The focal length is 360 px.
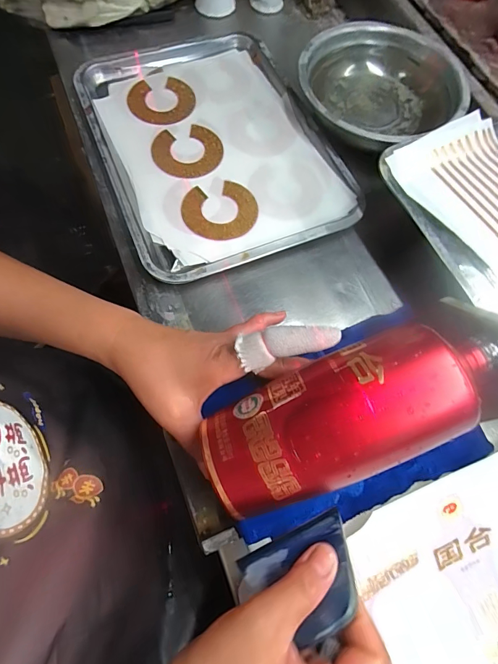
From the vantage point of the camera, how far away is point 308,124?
0.453m

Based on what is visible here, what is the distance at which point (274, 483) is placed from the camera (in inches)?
8.59

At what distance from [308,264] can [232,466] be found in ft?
0.785

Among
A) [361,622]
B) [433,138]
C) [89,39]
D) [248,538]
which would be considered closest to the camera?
[361,622]

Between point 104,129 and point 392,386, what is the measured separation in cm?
42.9

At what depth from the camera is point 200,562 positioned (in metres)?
0.336

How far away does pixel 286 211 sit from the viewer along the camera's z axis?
0.409 meters

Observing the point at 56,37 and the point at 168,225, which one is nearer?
the point at 168,225

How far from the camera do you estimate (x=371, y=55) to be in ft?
1.569

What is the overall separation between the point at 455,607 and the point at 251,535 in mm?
179

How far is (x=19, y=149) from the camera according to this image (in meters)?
1.163

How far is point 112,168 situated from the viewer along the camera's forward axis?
41.0 cm

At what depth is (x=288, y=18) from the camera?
56.2 centimetres

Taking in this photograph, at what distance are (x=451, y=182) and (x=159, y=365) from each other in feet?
1.137

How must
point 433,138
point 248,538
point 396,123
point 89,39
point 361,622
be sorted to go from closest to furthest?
point 361,622 < point 248,538 < point 433,138 < point 396,123 < point 89,39

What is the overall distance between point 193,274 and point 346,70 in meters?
0.359

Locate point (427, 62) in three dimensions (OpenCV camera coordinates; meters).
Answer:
(0.227, -0.343, 0.459)

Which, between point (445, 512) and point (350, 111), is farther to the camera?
point (350, 111)

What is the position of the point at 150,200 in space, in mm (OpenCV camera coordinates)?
(-110, -148, 403)

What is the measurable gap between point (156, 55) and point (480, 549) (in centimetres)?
65.7

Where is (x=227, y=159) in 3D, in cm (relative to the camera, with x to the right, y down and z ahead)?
(-2.7, -20.9, 43.6)

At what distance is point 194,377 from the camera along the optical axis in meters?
0.257

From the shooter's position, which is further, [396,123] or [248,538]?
[396,123]
